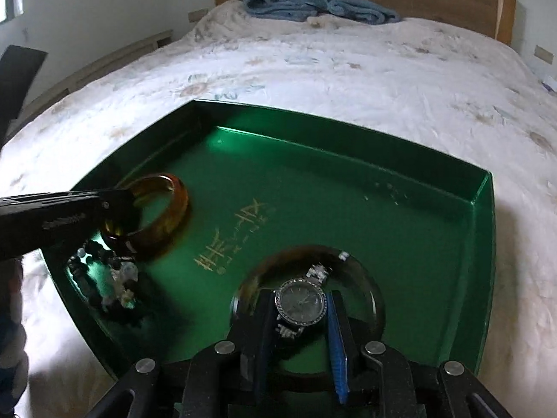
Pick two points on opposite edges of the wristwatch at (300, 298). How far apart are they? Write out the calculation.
Actual size ≈ 2.3 cm
Endpoints: (288, 280), (317, 322)
Size in pixels = √((317 - 288)² + (322 - 280)²) = 51 px
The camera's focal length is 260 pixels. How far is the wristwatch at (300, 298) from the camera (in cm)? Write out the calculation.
Distance = focal length · actual size / size in pixels = 260 · 2.3 / 51 = 11.7 cm
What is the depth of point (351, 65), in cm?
42.4
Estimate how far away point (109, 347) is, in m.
0.104
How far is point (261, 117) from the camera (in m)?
0.224
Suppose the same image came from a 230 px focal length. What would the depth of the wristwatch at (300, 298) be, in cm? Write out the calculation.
Distance = focal length · actual size / size in pixels = 230 · 2.3 / 51 = 10.4 cm
